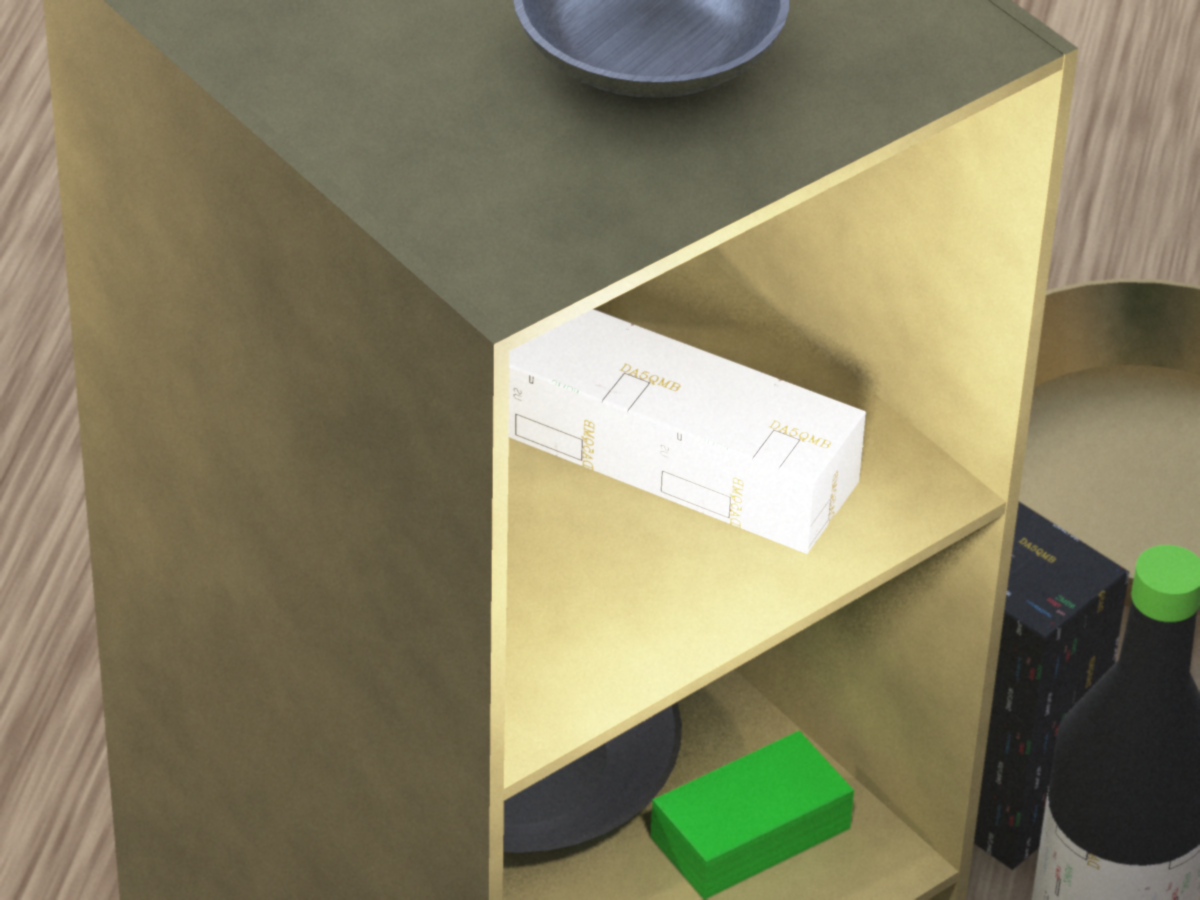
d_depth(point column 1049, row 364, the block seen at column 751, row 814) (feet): 1.9
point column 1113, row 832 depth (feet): 6.0
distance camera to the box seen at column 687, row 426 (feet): 5.1
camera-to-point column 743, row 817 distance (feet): 5.7
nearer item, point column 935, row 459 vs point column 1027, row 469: point column 935, row 459
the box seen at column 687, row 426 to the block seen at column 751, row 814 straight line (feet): 0.8
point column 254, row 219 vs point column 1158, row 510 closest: point column 254, row 219
